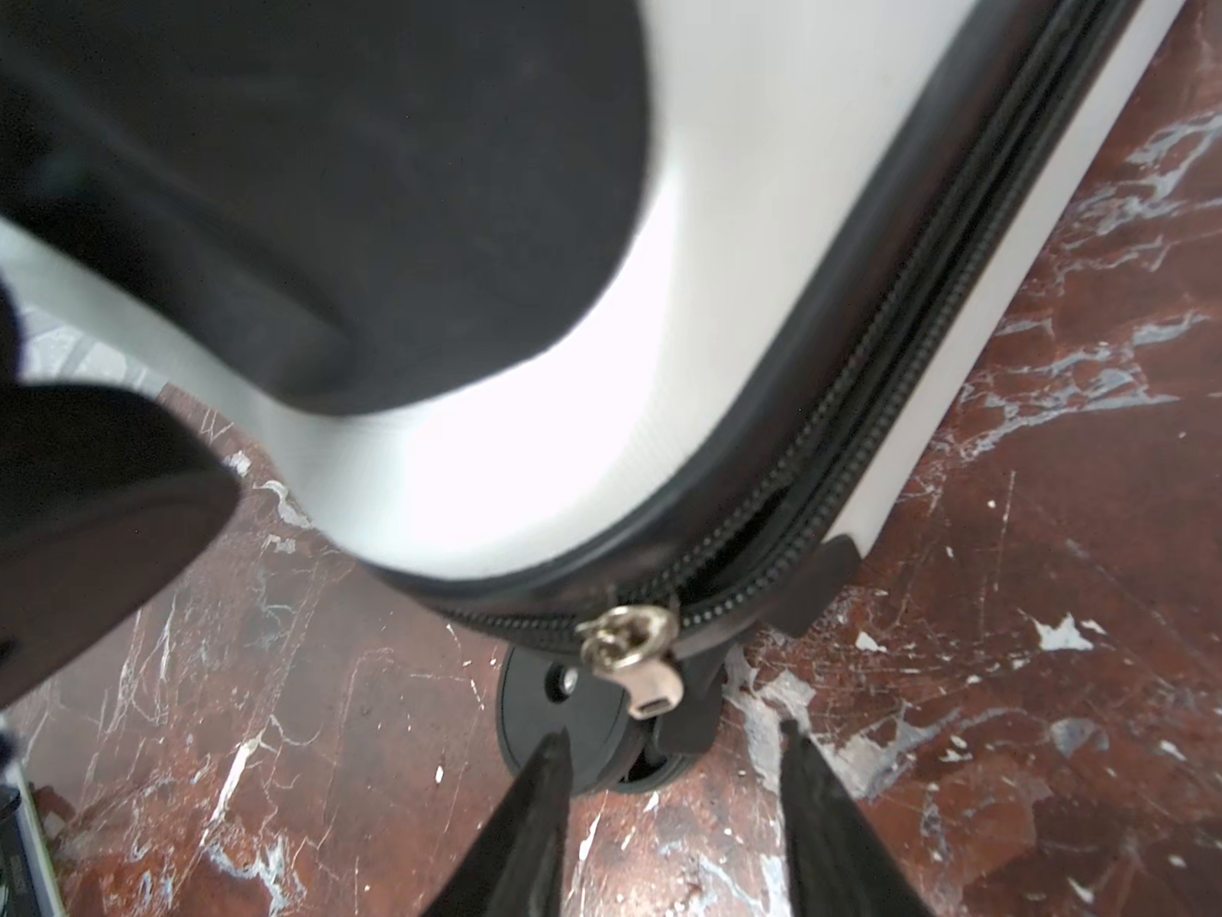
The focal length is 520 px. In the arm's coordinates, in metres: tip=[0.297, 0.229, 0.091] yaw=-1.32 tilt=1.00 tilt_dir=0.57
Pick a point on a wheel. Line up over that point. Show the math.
Wheel: at (551, 695)
Where the gripper would land: (779, 746)
Offset right in the picture ~ -0.054 m
Offset up in the picture ~ 0.014 m
Picture right, in the arm's axes = (cos(yaw), sin(yaw)) = (cos(-1.32), sin(-1.32)) = (0.248, -0.969)
Picture up, in the arm's axes = (-sin(yaw), cos(yaw)) = (0.969, 0.248)
Move = offset right * picture right + offset up * picture up = -0.054 * (0.248, -0.969) + 0.014 * (0.969, 0.248) = (0.000, 0.056) m
New position = tip + move = (0.297, 0.229) + (0.000, 0.056) = (0.297, 0.285) m
Distance to move = sqrt(0.000**2 + 0.056**2) = 0.056 m
Lined up before the move (within 0.02 m)? 0.056 >= 0.02, so no
